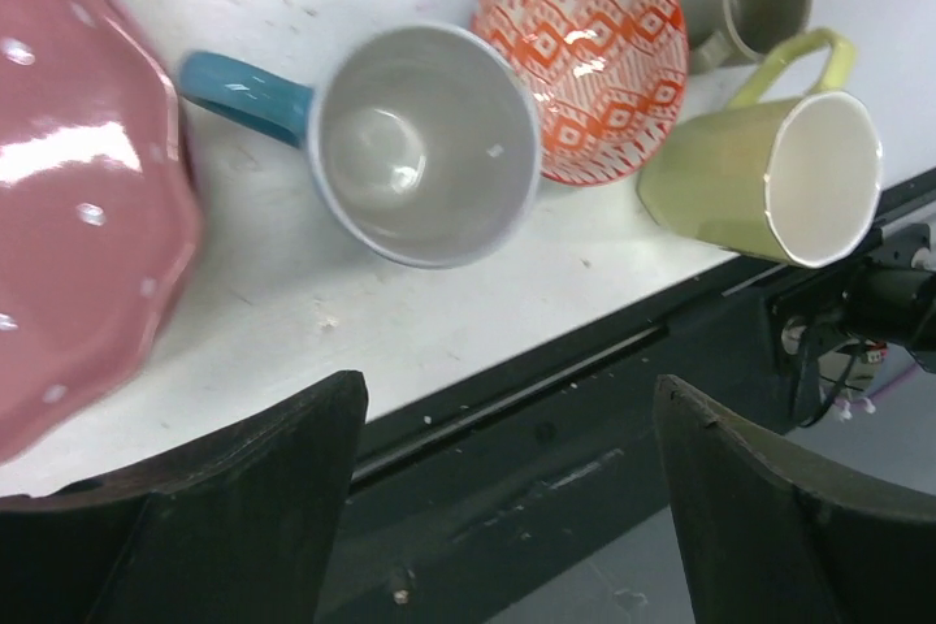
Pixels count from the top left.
If the mug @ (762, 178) must end up exactly halfway across the photo, which way does it travel, right or left?
=> left
If you stood beside the camera facing the same way as the lens, which side is the mug on, left or right?
=> right
